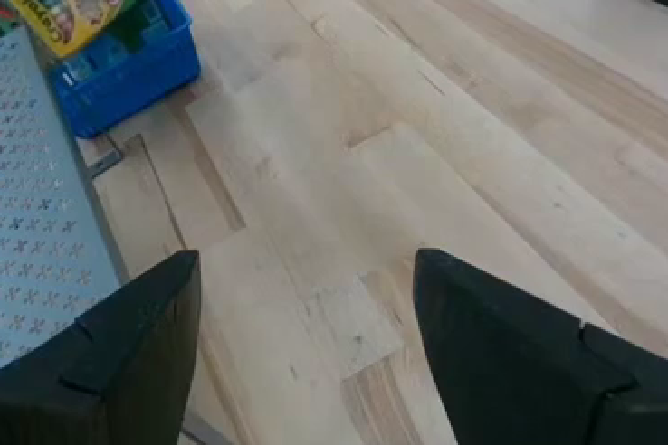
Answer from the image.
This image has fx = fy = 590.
The along-axis distance from the fingertips to the blue basket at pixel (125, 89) works out to 39 centimetres.
The lateral move that lines the hand up with the blue basket is 12 centimetres left.
